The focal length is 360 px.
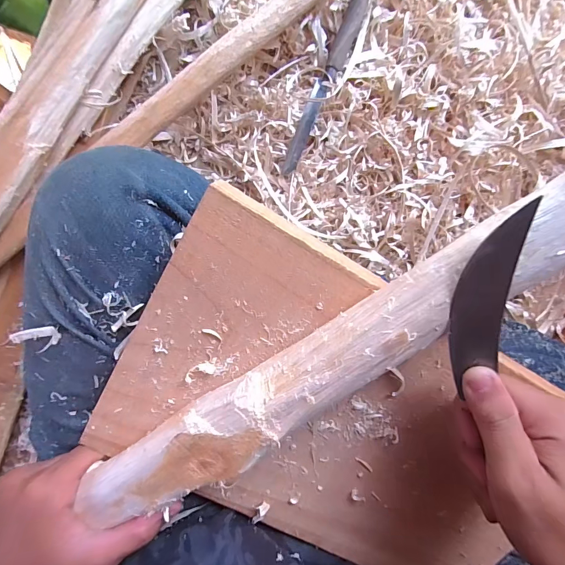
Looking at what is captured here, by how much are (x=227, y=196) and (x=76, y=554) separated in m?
0.235

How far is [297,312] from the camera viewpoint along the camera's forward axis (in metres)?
0.216

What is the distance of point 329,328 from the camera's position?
0.200 meters

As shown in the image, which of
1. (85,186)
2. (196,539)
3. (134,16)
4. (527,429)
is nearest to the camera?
(527,429)

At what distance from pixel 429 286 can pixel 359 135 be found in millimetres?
280

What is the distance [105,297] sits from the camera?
0.236 metres

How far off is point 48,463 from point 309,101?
406mm

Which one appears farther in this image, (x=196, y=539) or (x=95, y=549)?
(x=196, y=539)

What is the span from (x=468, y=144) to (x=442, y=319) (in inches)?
12.18

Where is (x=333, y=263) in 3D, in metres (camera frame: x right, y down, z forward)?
(0.029, -0.011, 0.204)

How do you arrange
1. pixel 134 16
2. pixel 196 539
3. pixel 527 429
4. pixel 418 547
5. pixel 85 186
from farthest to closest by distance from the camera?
pixel 134 16 > pixel 418 547 > pixel 196 539 > pixel 85 186 > pixel 527 429

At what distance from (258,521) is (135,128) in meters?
0.360

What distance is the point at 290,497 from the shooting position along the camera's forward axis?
10.44 inches

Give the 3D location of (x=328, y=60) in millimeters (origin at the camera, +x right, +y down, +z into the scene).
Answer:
(52, -250, 402)

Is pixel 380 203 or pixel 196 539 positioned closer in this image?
pixel 196 539

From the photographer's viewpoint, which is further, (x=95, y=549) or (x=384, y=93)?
(x=384, y=93)

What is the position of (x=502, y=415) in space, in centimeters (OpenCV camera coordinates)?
(10.8, 6.5, 17.5)

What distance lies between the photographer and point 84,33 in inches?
12.76

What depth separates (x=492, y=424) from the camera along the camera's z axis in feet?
0.579

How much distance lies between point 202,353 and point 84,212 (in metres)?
0.111

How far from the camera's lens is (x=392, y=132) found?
0.409 m

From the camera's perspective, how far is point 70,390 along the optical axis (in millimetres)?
269

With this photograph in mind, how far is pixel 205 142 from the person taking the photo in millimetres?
428
